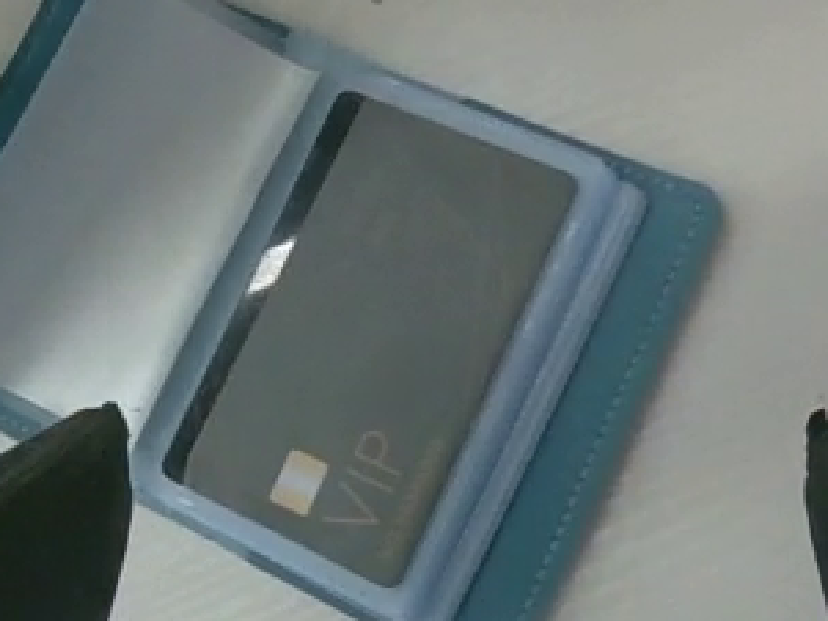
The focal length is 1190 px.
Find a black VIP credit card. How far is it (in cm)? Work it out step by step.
Location: (419, 221)
Edge pixels: (277, 531), (465, 136)
Size in pixels = √((465 − 277)² + (531 − 136)²) = 437 px
Physical size ≈ 8.5 cm
Distance = focal length × physical size ÷ size in pixels = 1190 × 8.5 ÷ 437 = 23.1 cm
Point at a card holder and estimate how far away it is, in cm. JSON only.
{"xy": [97, 251], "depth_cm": 25.1}
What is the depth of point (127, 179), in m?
0.250
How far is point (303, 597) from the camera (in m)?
0.235
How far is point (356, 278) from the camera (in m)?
0.233
